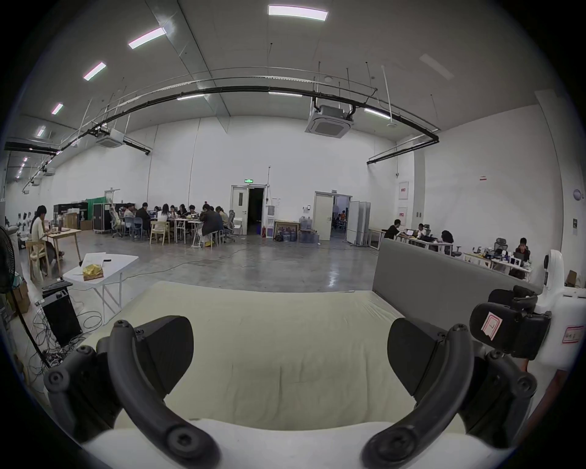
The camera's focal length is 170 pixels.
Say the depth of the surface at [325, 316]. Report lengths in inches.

Around 41.9 in

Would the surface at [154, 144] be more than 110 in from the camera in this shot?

Yes

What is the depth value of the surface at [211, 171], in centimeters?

Around 661.3 cm

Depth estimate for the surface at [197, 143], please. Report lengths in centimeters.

Around 630.7 cm

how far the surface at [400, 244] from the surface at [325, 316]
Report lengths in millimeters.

Around 780 mm

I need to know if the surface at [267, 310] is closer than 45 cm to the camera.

No

